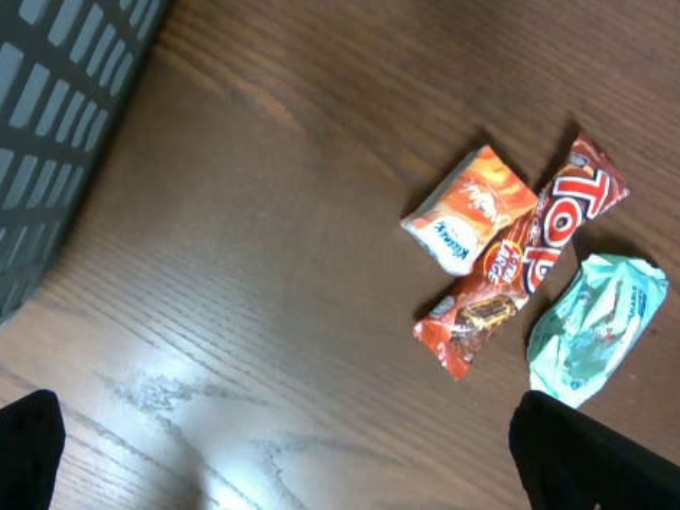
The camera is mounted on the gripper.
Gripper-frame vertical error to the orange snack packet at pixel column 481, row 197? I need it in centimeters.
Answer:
2.7 centimeters down.
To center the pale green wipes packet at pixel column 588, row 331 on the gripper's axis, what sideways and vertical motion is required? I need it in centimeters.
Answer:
20.0 centimeters right and 10.9 centimeters down.
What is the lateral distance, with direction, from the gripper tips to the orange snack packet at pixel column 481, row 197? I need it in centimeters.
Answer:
12.5 centimeters right.
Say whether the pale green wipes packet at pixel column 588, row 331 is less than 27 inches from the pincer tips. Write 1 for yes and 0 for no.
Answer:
1
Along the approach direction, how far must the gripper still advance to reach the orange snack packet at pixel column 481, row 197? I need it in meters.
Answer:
0.210 meters.
